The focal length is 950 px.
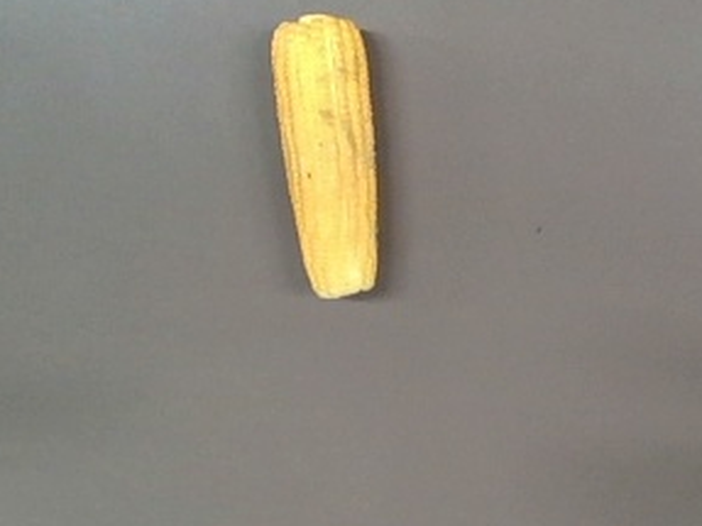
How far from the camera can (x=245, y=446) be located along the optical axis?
24.08 inches

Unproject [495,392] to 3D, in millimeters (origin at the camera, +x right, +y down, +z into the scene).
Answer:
(90, 81, 581)

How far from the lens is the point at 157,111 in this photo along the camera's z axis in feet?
1.90

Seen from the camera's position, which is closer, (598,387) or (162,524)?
(598,387)

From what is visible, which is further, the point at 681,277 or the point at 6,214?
the point at 6,214

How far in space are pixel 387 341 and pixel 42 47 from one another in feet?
0.87

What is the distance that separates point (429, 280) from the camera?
575mm

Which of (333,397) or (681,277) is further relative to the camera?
(333,397)

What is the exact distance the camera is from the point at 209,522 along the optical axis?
24.61 inches

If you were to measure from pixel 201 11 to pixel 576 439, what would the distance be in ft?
1.12

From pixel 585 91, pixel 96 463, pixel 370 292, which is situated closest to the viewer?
pixel 585 91

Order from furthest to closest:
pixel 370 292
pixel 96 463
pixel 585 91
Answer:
pixel 96 463 → pixel 370 292 → pixel 585 91

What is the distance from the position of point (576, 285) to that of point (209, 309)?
225mm

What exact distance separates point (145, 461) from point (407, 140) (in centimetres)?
26.3

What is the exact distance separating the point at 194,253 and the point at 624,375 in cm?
27.3

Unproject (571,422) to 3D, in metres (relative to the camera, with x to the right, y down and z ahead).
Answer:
(0.137, 0.100, 0.578)

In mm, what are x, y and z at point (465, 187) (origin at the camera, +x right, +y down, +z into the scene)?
(69, -45, 561)

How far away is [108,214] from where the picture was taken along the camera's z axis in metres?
0.60

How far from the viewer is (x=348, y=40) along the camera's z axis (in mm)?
520

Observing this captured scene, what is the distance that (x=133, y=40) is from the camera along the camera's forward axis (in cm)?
57.5

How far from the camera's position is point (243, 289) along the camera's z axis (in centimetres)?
59.3

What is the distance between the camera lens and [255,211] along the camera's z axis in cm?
58.3

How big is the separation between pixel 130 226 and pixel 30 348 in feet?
0.34
